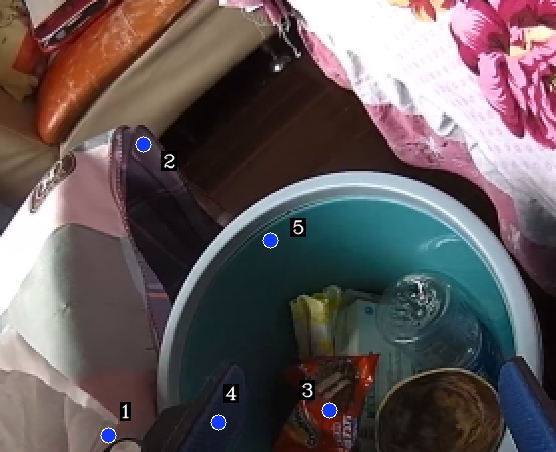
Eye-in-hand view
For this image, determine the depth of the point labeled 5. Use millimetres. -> about 298 mm
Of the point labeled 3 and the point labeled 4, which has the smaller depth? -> the point labeled 4
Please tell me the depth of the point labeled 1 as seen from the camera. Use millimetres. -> about 221 mm
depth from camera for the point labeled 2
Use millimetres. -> about 490 mm
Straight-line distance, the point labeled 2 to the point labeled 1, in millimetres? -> about 351 mm
